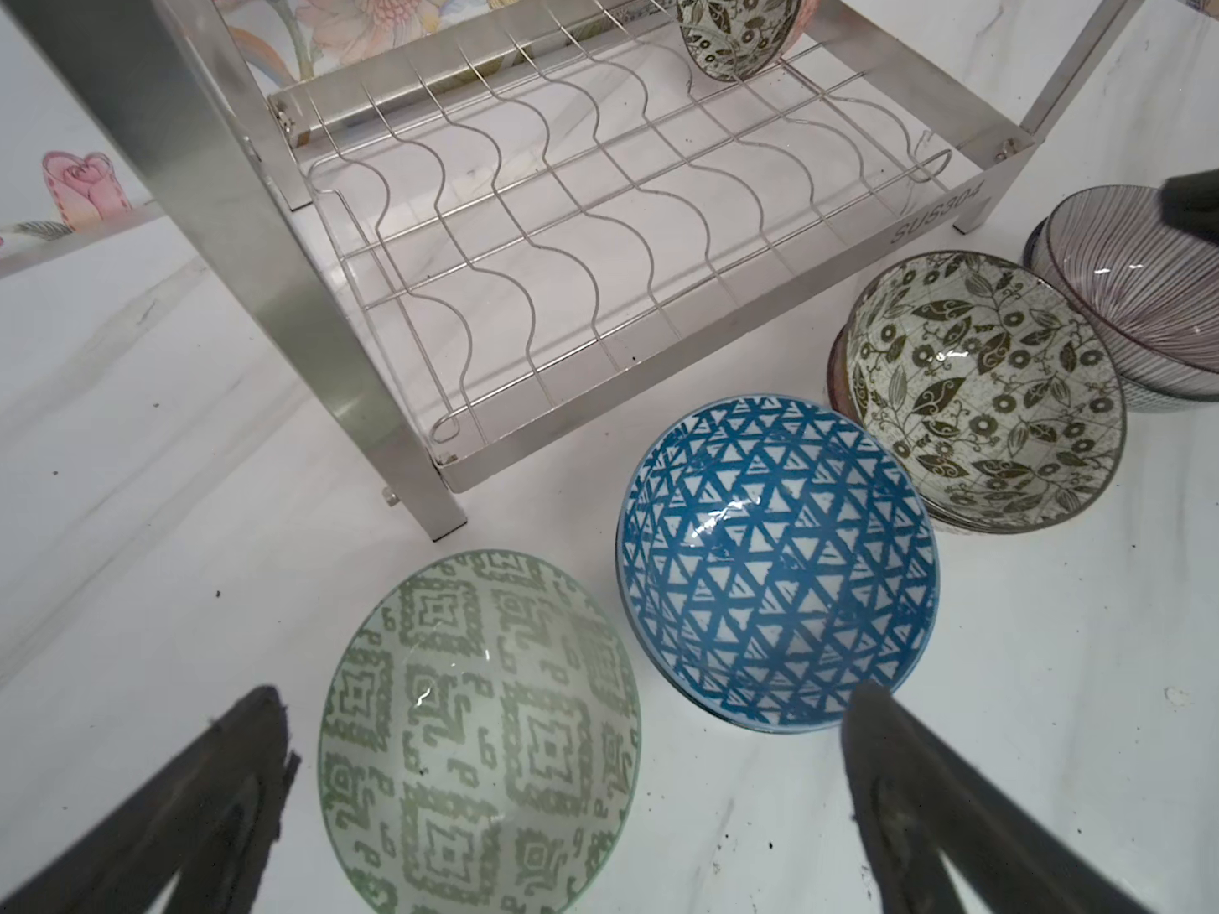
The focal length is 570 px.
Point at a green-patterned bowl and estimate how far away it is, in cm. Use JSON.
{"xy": [482, 716], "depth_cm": 25.2}
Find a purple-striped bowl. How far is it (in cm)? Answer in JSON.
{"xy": [1208, 324], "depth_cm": 28.6}
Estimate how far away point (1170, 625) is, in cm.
26.2
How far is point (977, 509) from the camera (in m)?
0.246
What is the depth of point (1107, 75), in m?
0.439
